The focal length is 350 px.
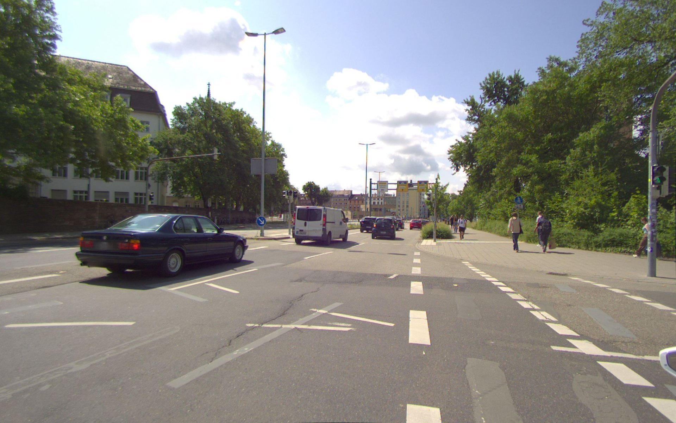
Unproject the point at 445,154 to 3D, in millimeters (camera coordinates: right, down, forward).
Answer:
(13237, -7259, 43739)

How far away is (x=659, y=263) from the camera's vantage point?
11.9 metres

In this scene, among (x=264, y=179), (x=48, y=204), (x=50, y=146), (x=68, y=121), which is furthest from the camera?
(x=264, y=179)

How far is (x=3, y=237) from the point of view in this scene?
62.4 feet

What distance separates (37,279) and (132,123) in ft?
74.1

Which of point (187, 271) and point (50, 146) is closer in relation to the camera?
point (187, 271)

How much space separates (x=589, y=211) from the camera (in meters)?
17.5

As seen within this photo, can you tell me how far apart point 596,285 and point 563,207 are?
12.3 m

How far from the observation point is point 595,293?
6.83 meters

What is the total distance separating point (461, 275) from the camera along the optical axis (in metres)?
8.67

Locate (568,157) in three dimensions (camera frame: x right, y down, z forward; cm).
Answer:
(1346, -319, 2051)

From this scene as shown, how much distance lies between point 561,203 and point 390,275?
15121 millimetres

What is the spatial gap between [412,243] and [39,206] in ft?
83.3

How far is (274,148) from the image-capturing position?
5417 centimetres

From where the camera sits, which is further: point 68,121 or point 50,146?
point 68,121

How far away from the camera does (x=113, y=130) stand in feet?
87.0

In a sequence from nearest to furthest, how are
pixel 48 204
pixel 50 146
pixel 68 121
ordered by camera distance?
pixel 50 146 → pixel 68 121 → pixel 48 204

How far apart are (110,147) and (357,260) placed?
20245 mm

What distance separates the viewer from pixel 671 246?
45.5 ft

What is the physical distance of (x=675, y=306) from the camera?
6019mm

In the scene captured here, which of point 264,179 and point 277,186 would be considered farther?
point 277,186

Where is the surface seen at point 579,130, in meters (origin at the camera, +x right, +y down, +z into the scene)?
(13.46, -4.52, 19.53)

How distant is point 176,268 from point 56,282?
234cm
